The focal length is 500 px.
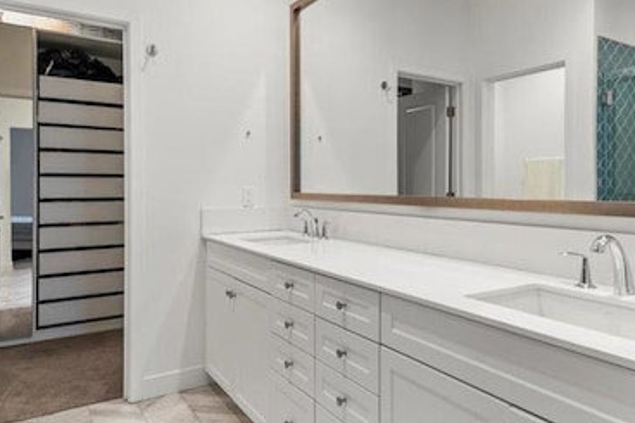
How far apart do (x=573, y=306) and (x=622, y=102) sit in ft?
2.10

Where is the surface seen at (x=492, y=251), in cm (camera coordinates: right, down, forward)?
(67, 15, 187)

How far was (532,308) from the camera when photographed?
1.54 metres

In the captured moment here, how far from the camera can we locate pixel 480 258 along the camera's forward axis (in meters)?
1.93

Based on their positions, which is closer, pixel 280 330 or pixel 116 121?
pixel 280 330

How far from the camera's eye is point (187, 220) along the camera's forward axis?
9.84 ft

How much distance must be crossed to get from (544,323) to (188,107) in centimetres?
240

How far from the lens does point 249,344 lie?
2401 mm

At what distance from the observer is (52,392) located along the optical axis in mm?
3043

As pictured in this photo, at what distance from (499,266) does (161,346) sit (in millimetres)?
1997

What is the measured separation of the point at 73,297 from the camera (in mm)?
4210

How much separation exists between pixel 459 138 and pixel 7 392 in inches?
114

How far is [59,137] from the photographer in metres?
4.13

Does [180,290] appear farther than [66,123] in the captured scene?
No

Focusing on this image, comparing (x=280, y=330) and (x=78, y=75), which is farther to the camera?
(x=78, y=75)

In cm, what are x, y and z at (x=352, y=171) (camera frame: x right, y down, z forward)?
(20, -23, 277)

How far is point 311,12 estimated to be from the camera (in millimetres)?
3016

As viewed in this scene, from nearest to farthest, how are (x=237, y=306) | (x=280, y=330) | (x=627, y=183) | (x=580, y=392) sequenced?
(x=580, y=392) < (x=627, y=183) < (x=280, y=330) < (x=237, y=306)

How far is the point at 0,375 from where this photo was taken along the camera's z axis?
10.9 ft

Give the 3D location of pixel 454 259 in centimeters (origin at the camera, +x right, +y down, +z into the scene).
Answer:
(57, 20, 204)

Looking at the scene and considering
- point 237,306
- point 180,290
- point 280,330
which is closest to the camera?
point 280,330

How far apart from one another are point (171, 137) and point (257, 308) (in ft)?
3.93

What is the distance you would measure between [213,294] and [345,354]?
1.39 m
